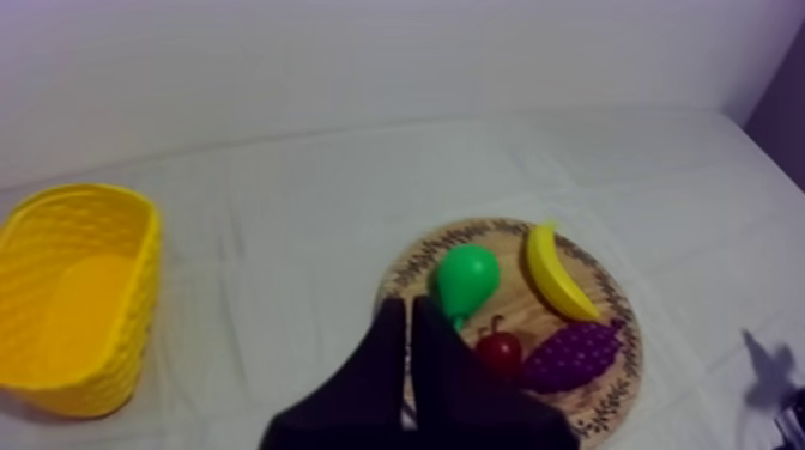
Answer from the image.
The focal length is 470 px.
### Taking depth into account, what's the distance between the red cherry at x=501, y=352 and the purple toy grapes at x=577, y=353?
approx. 8.7 cm

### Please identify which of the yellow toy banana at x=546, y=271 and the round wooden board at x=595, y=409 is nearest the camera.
the round wooden board

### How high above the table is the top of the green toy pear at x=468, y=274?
approx. 6.4 cm

